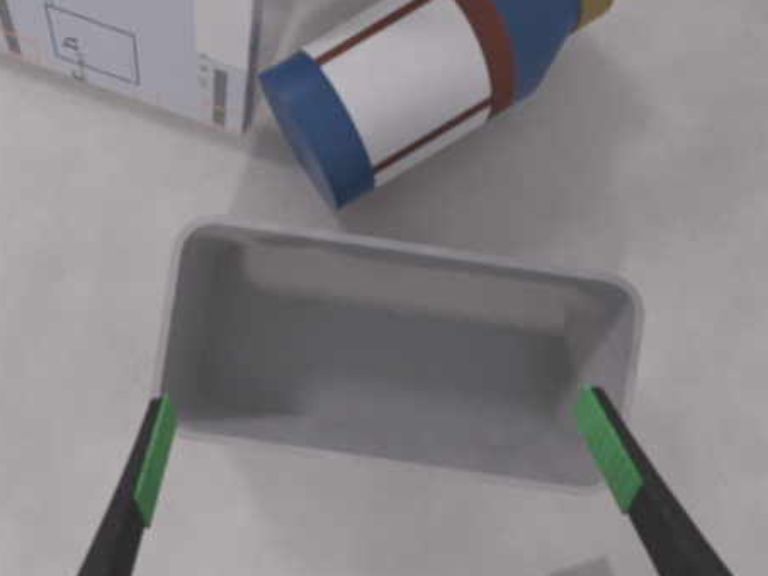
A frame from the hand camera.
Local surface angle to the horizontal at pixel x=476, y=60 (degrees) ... 28°
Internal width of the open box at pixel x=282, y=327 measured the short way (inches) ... 2.4 inches
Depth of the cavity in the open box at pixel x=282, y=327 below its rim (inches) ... 1.9 inches
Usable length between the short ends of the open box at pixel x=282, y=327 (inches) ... 5.3 inches
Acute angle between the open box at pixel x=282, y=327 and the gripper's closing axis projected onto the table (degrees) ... 10°
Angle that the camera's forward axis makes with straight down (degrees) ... 7°
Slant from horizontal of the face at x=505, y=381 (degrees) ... 0°
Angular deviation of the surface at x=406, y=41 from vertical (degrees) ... 84°
